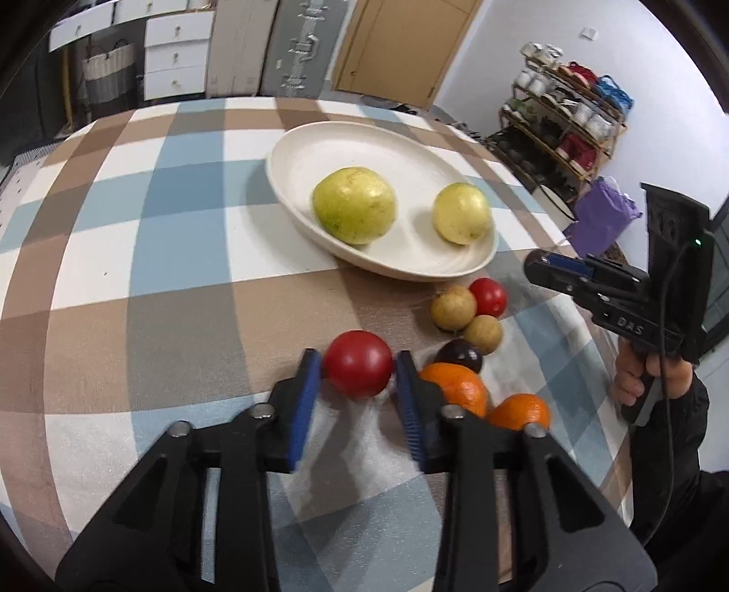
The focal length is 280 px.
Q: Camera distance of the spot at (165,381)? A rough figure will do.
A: The camera is 13 cm from the spot at (165,381).
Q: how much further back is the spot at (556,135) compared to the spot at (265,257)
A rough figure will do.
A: Around 115 cm deeper.
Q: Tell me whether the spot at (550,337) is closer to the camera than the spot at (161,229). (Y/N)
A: N.
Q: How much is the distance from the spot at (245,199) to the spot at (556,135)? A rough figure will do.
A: About 208 cm.
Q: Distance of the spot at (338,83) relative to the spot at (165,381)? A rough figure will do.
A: Estimated: 331 cm.
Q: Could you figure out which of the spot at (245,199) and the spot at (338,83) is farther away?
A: the spot at (338,83)
